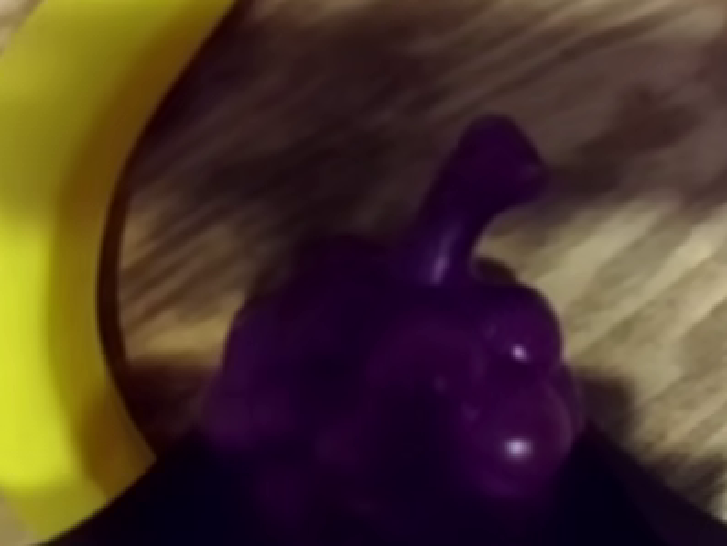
### Need to know the nearer one: the grapes @ 396,404 or point 647,442. Tell me briefly.
I'd say the grapes @ 396,404.

### What's the distance between point 200,101 and the grapes @ 396,404? Tell me briefly.
About 2.9 inches apart.

### Let me know the depth of point 176,270. Tell me briefly.
Point 176,270 sits about 5.9 inches away.

### closest to cam between point 19,112 and point 550,248? Tell me briefly.
Closer: point 19,112

### By how much does the camera's distance to point 264,284 exceed its distance to point 504,33? Tell me briefly.
Roughly 0.9 inches farther from the camera.

